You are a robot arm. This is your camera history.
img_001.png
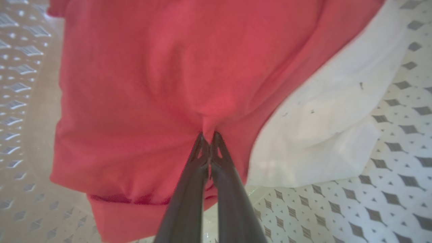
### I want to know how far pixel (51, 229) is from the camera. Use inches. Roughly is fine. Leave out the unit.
5

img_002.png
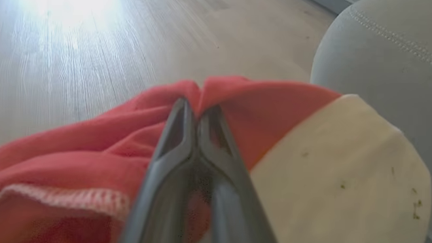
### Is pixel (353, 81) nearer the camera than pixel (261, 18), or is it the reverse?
pixel (353, 81)

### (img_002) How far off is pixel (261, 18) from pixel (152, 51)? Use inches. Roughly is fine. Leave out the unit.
17

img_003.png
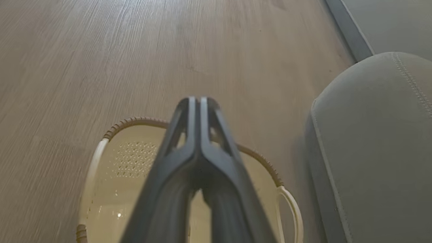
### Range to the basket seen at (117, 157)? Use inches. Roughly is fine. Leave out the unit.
20

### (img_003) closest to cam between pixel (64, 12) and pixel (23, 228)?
pixel (23, 228)

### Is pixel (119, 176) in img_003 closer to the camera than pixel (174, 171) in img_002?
no

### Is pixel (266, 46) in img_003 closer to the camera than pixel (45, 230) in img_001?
no

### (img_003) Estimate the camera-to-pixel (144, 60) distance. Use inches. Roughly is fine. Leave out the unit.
30

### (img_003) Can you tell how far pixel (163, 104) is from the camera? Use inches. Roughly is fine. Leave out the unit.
28

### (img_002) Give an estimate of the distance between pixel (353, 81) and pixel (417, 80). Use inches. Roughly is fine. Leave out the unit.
4

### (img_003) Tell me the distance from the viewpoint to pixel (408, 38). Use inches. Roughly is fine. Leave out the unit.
42

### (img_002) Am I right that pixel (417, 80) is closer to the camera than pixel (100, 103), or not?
yes

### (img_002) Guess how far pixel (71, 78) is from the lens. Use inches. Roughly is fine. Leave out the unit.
38

